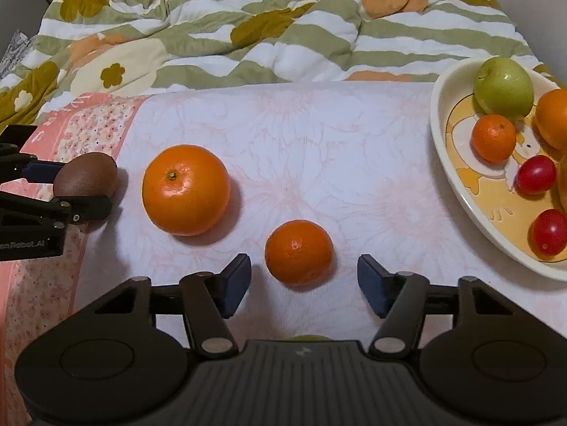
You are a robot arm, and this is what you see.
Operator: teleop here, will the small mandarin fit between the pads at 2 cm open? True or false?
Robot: false
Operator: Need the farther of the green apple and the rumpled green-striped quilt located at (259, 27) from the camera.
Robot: rumpled green-striped quilt
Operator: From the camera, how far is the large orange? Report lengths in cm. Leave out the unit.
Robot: 15.8
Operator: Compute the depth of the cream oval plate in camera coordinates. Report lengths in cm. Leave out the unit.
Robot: 16.3
